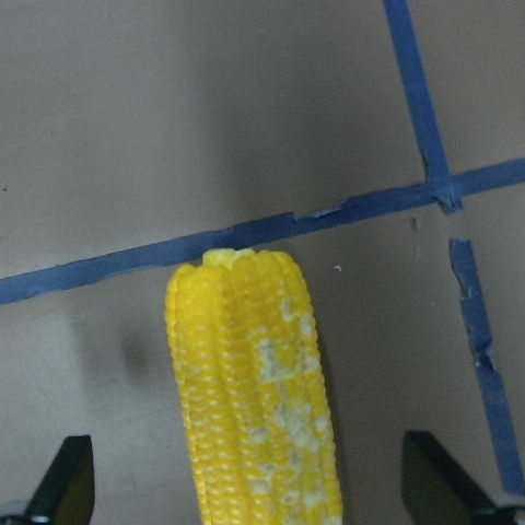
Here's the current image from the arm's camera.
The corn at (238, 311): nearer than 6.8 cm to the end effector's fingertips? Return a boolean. True
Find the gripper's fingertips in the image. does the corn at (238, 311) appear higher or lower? Higher
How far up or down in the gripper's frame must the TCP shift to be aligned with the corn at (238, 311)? Up 4.2 cm
